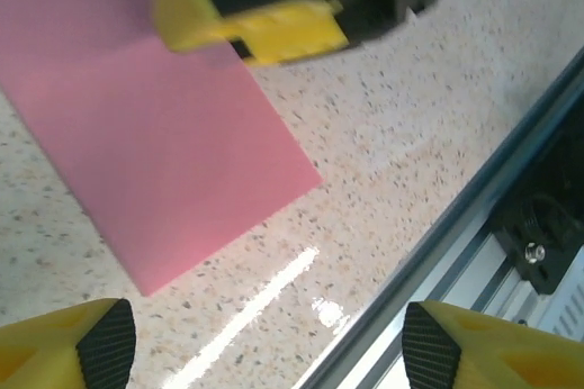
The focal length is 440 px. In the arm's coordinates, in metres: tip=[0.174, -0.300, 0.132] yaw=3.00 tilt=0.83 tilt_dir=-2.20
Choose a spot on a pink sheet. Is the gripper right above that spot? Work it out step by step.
Pink sheet: pixel (168, 144)
Spot straight below the gripper: (148, 291)
Offset right in the image ≈ 0.004 m
Offset up in the image ≈ 0.069 m
Image right, in the arm's axes = (cos(yaw), sin(yaw)) = (cos(3.00), sin(3.00)) = (-0.990, 0.141)
Image up, in the arm's axes = (-sin(yaw), cos(yaw)) = (-0.141, -0.990)
Move = offset right × image right + offset up × image up = 0.004 × (-0.990, 0.141) + 0.069 × (-0.141, -0.990) = (-0.014, -0.068) m
New position = tip + move = (0.174, -0.300) + (-0.014, -0.068) = (0.160, -0.368) m
Length of the move = √((-0.014)² + (-0.068)²) = 0.069 m
Lined up (within 0.02 m)? 0.069 ≥ 0.02, so no
